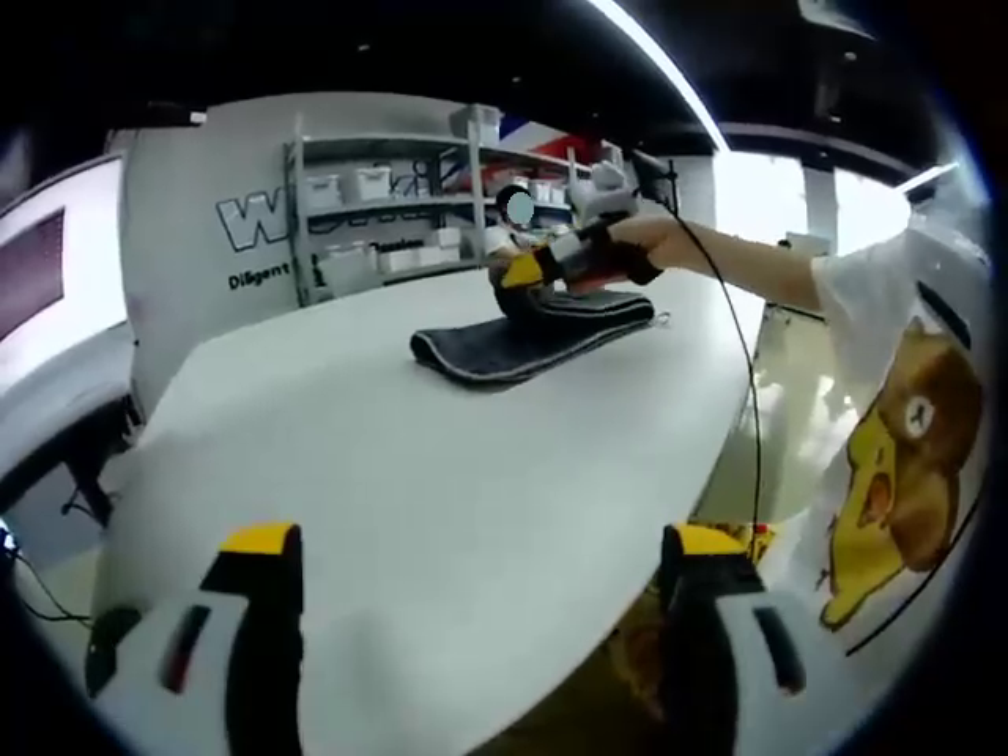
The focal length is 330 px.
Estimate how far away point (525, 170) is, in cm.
371.5
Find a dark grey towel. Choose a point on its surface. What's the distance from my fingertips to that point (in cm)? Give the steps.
Where the fingertips would meet: at (493, 507), depth ≈ 12.4 cm
Dark grey towel: at (552, 326), depth ≈ 43.7 cm
Forward = object depth - fingertip depth = 43.7 - 12.4 = 31.3 cm
Right of the fingertips ≈ 7.2 cm
Down from the fingertips ≈ -12.1 cm
Total distance = sqrt(forward^2 + right^2 + down^2) = sqrt(31.3^2 + 7.2^2 + (-12.1)^2) = 34.3 cm
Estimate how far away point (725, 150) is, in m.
3.656
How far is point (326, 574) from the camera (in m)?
0.142
